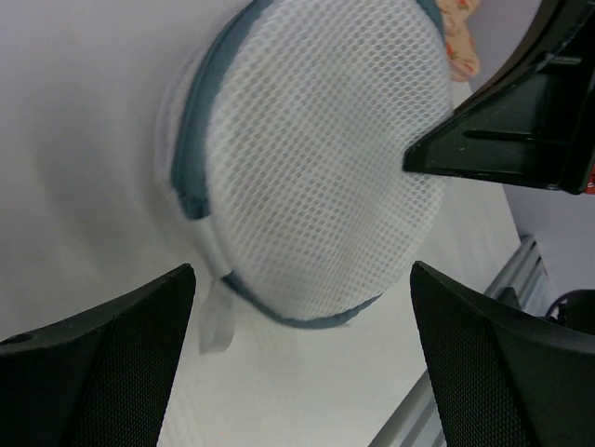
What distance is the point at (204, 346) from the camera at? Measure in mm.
195 mm.
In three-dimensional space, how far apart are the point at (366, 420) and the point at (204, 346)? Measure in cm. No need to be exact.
15 cm.
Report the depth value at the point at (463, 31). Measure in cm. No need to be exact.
50 cm.
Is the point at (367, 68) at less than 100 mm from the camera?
No.
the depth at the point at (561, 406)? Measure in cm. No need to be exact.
6 cm.
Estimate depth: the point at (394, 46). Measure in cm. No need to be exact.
16 cm.
